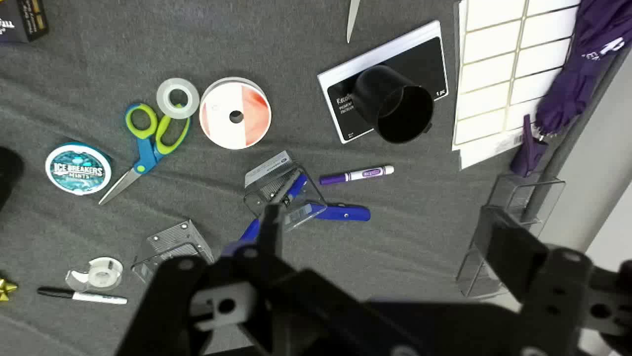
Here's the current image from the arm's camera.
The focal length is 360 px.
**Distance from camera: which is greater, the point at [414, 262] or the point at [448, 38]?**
point at [414, 262]

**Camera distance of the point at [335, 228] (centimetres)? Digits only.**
71.7

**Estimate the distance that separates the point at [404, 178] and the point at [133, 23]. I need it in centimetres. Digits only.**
50.2

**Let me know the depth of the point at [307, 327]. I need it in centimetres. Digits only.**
8.7

